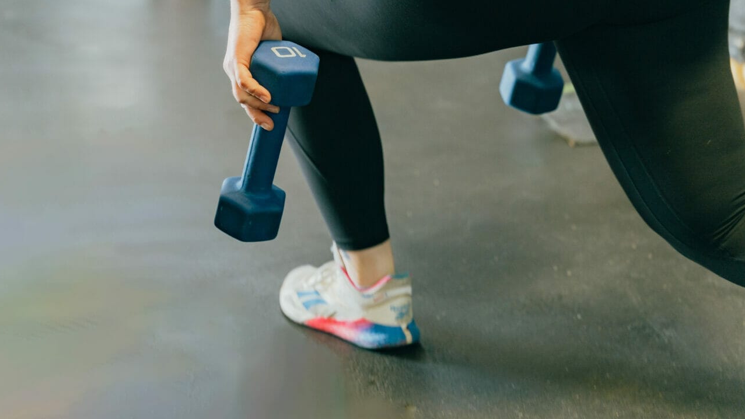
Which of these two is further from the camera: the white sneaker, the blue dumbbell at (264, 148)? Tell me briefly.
The white sneaker lies farther out.
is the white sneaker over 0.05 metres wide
yes
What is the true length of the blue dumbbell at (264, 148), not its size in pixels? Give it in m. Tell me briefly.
It's 0.21 metres long.
